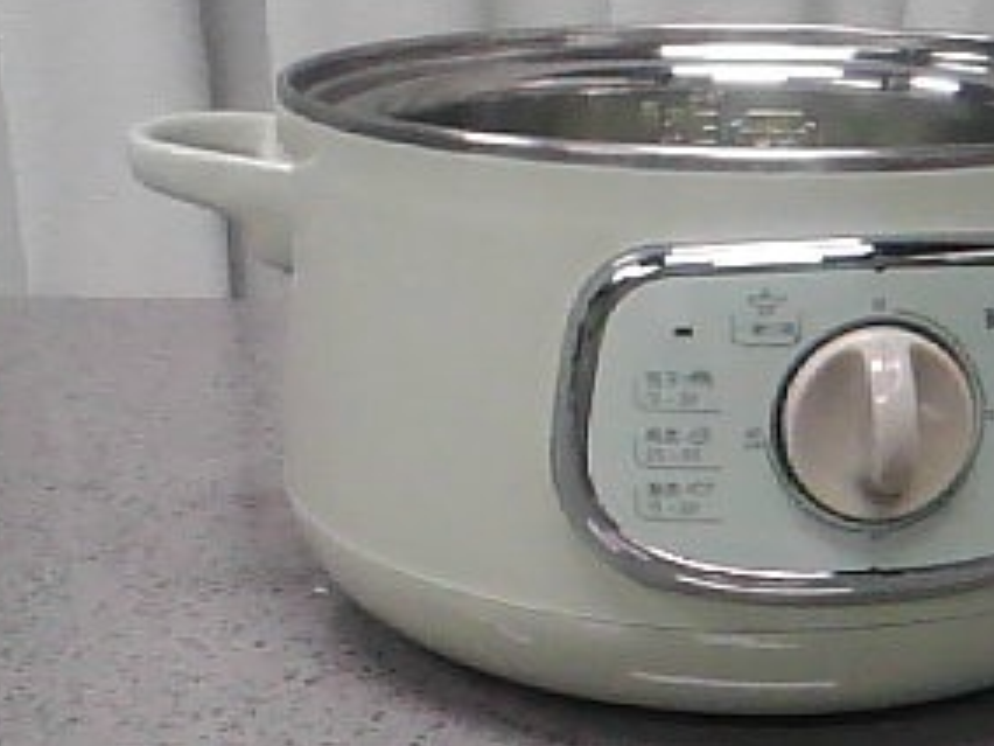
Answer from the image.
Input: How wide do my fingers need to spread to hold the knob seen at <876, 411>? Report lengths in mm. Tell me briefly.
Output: About 40 millimeters.
